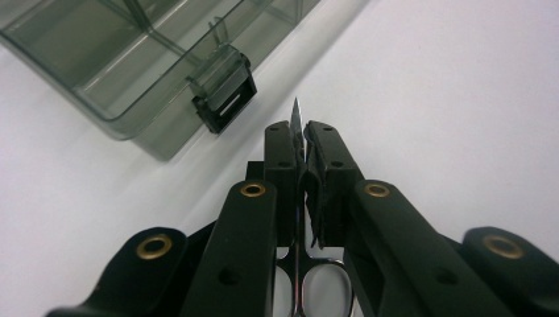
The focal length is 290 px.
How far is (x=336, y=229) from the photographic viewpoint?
8.5 cm

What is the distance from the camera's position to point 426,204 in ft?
0.372

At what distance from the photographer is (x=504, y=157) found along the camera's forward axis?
0.118 m

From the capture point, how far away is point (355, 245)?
0.260ft

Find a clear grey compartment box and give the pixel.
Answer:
(112, 60)

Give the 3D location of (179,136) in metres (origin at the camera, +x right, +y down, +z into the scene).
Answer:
(-0.042, -0.009, 0.120)

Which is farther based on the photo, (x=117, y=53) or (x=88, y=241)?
(x=117, y=53)

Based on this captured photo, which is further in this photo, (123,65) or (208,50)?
(123,65)

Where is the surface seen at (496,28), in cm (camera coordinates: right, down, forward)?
(10.9, -6.5, 14.2)

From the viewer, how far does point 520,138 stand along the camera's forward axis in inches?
4.77

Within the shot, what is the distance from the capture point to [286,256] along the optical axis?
9.4cm

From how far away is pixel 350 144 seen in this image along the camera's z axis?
124 millimetres

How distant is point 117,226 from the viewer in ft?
0.382

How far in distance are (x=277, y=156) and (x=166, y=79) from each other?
1.73 inches

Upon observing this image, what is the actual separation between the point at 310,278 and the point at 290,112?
0.233ft

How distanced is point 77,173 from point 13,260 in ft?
0.130

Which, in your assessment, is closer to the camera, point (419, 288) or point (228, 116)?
point (419, 288)

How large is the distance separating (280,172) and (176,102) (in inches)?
1.90
